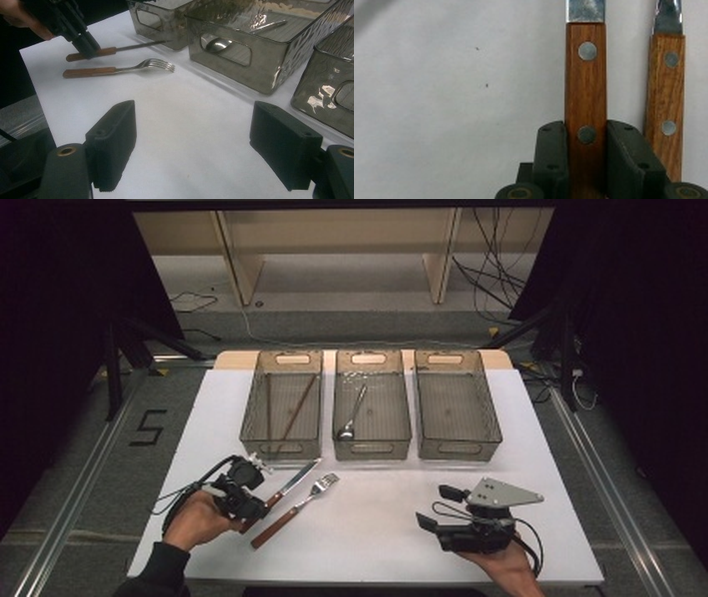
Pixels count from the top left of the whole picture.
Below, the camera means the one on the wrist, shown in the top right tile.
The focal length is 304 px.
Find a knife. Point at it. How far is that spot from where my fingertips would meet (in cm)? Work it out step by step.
Where the fingertips would meet: at (585, 145), depth ≈ 11.4 cm
Knife: at (585, 89), depth ≈ 8.6 cm
Ahead = object depth - fingertip depth = 8.6 - 11.4 = -2.8 cm
Right of the fingertips ≈ -0.2 cm
Down from the fingertips ≈ -1.8 cm
Straight-line distance = √(ahead² + right² + down²) = √((-2.8)² + (-0.2)² + (-1.8)²) = 3.3 cm
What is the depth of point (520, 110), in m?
0.125
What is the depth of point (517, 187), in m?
0.070
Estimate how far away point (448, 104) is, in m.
0.124
